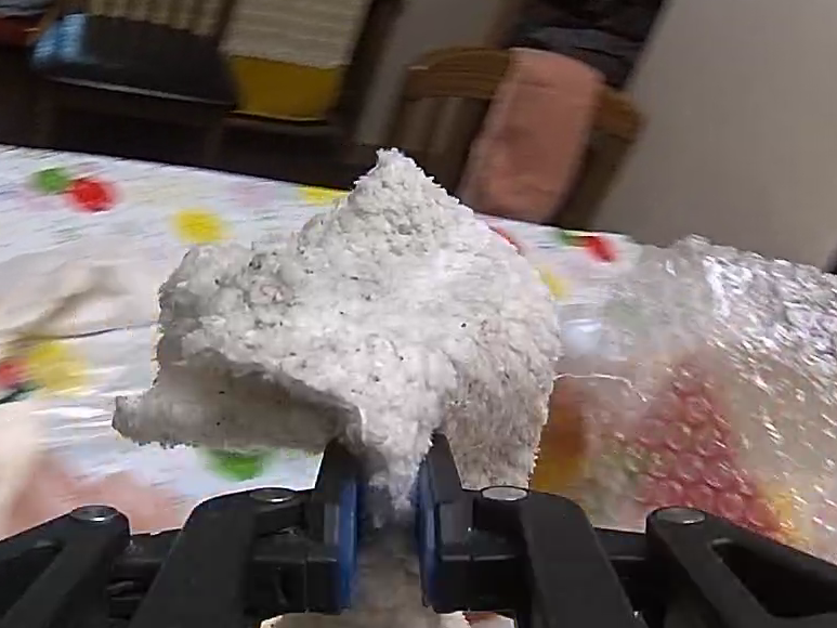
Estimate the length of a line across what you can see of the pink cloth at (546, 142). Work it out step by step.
Real size ≈ 16.9 cm
Edges: (485, 119), (583, 156)
Size in the image = √((583 − 485)² + (156 − 119)²) = 105 px
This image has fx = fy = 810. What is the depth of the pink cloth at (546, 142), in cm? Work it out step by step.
Distance = focal length × real size / size in the image = 810 × 16.9 / 105 = 130.4 cm
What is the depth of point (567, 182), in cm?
128.2
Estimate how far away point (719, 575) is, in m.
0.08
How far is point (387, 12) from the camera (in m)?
2.13
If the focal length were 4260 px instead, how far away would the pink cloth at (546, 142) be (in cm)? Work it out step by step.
Distance = focal length × real size / size in the image = 4260 × 16.9 / 105 = 685.7 cm
